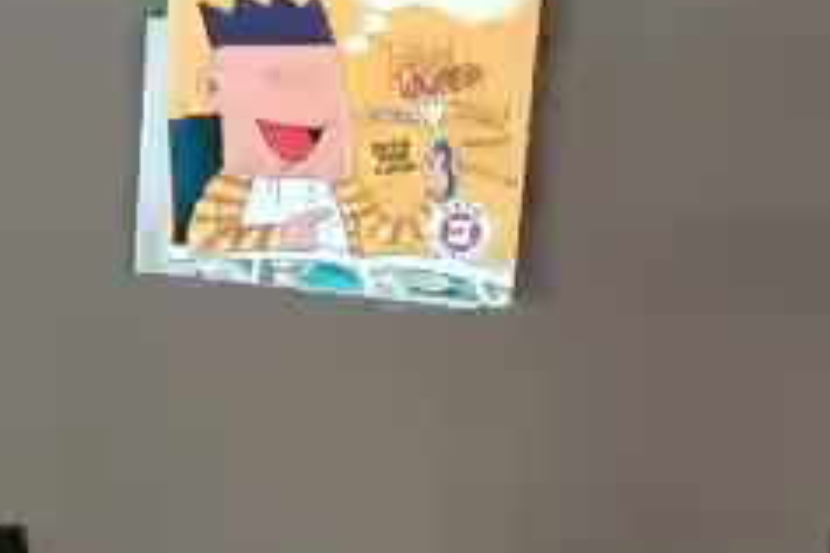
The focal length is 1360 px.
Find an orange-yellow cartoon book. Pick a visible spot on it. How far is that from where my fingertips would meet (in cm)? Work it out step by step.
Where the fingertips would meet: at (438, 551), depth ≈ 15.6 cm
Orange-yellow cartoon book: at (348, 54), depth ≈ 64.8 cm
Forward = object depth - fingertip depth = 64.8 - 15.6 = 49.2 cm
Right of the fingertips ≈ -6.9 cm
Down from the fingertips ≈ -7.7 cm
Total distance = √(forward² + right² + down²) = √(49.2² + (-6.9)² + (-7.7)²) = 50.3 cm
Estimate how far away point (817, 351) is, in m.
0.69
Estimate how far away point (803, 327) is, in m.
0.69
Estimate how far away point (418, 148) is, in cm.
65.8
